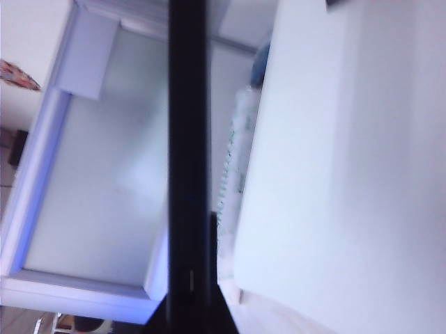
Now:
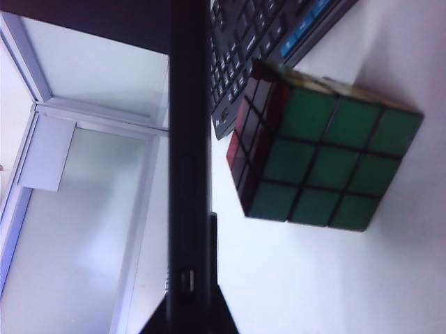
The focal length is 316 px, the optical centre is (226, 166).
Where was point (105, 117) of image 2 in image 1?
[153, 18]
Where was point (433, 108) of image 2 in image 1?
out of view
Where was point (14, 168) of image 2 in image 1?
[51, 64]
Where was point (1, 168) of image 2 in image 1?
[37, 87]
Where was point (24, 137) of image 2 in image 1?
[61, 33]
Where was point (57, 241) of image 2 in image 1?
[96, 157]
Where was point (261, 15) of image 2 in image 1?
out of view
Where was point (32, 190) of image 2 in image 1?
[70, 96]
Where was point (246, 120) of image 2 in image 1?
out of view
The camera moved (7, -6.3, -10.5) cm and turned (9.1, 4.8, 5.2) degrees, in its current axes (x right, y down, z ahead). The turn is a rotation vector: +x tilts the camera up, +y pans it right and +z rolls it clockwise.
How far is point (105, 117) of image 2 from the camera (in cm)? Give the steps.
Same point in image 1: (153, 18)
Lens distortion: small
Without the rotation = (153, 18) rotated by (-9.1, -4.8, -5.2) degrees = (119, 81)
Parallax in y = 81 - 117 = -36 px
Pixels from centre = 81 - 166 = -85 px
Depth = (focal length * move down - pixels from centre * move ahead) / parallax = (316 * (-6.3) - (-85) * (-10.5)) / (-36) = (-1990.8 - 892.5) / (-36) = -2883.3 / (-36) = 80.1 cm
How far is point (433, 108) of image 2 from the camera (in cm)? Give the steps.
Same point in image 1: out of view, so can't triangulate
Depth ~ 12.1 cm
